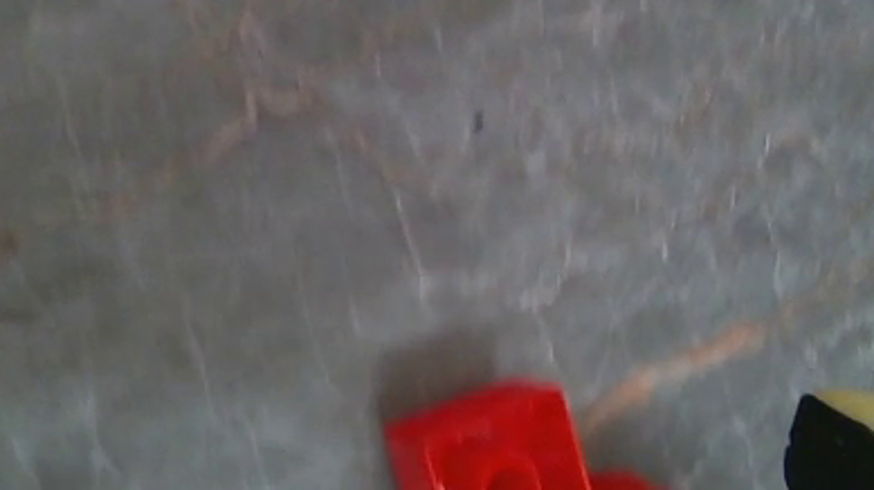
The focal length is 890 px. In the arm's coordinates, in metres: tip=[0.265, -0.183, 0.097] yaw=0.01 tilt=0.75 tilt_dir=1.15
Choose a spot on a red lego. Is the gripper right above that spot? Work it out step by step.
Red lego: at (490, 473)
Where the gripper would land: (193, 381)
Gap right in the picture ≈ 0.052 m
Gap up in the picture ≈ -0.017 m
Picture right, in the arm's axes = (cos(yaw), sin(yaw)) = (cos(0.01), sin(0.01)) = (1.000, 0.010)
Picture up, in the arm's axes = (-sin(yaw), cos(yaw)) = (-0.010, 1.000)
Move = gap right × picture right + gap up × picture up = 0.052 × (1.000, 0.010) + (-0.017) × (-0.010, 1.000) = (0.052, -0.016) m
Target = tip + move = (0.265, -0.183) + (0.052, -0.016) = (0.317, -0.199) m
Length of the move = √(0.052² + (-0.016)²) = 0.054 m
Lined up (within 0.02 m)? 0.054 ≥ 0.02, so no
